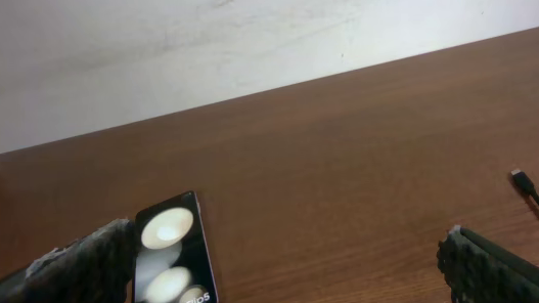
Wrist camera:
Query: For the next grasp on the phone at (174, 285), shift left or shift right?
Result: left
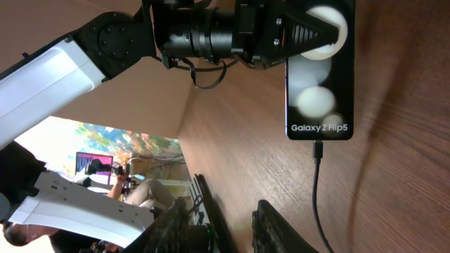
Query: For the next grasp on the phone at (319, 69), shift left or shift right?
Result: right
